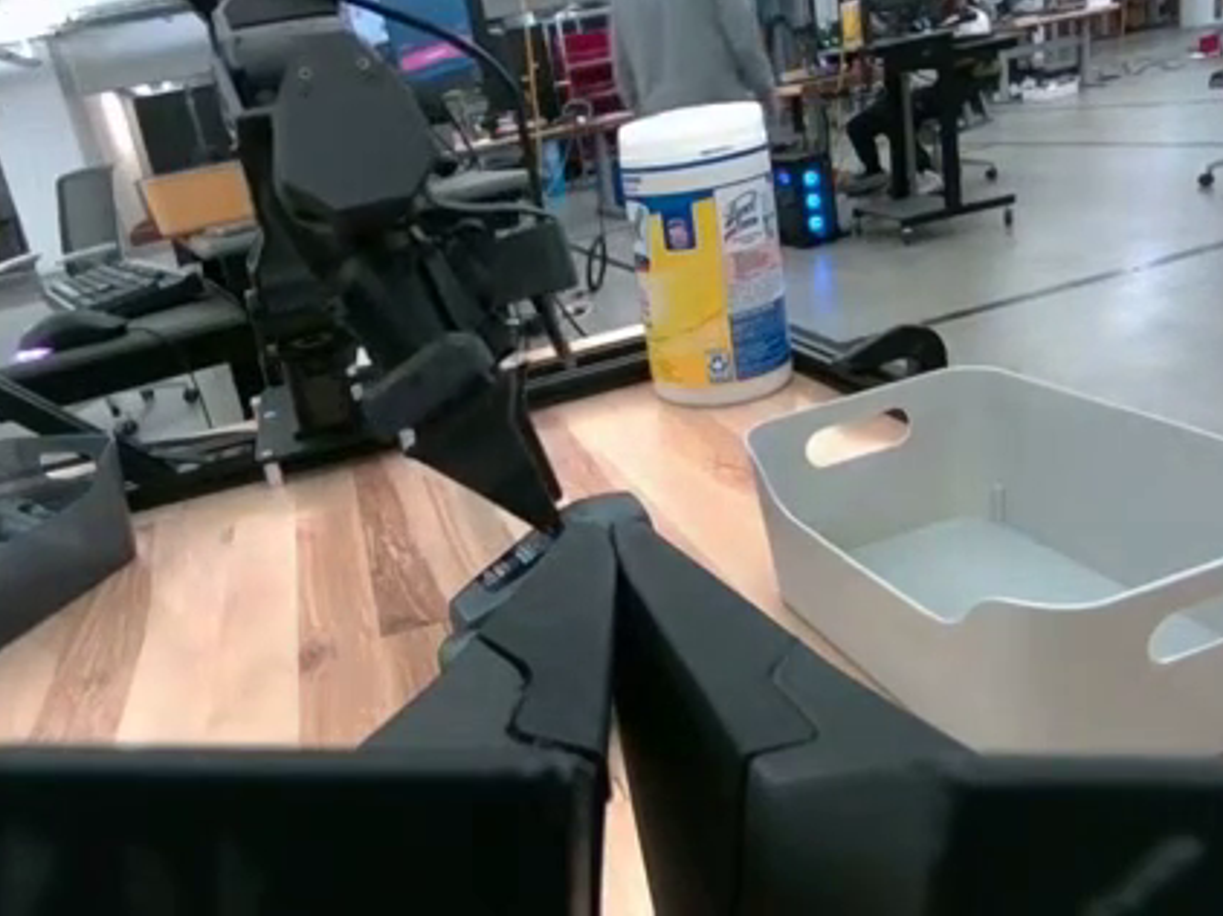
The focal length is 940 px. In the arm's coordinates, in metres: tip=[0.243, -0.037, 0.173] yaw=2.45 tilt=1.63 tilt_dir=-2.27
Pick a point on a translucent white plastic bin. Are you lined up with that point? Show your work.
Translucent white plastic bin: pixel (1070, 563)
Spot straight below the gripper: below the image
Offset right in the image ≈ 0.208 m
Offset up in the image ≈ 0.284 m
Image right, in the arm's axes = (cos(yaw), sin(yaw)) = (cos(2.45), sin(2.45)) = (-0.770, 0.638)
Image up, in the arm's axes = (-sin(yaw), cos(yaw)) = (-0.638, -0.770)
Move = offset right · image right + offset up · image up = 0.208 · (-0.770, 0.638) + 0.284 · (-0.638, -0.770) = (-0.341, -0.086) m
Goal = tip + move = (0.243, -0.037) + (-0.341, -0.086) = (-0.098, -0.123) m
Distance to move = √((-0.341)² + (-0.086)²) = 0.352 m
Lined up (within 0.02 m)? 0.352 ≥ 0.02, so no
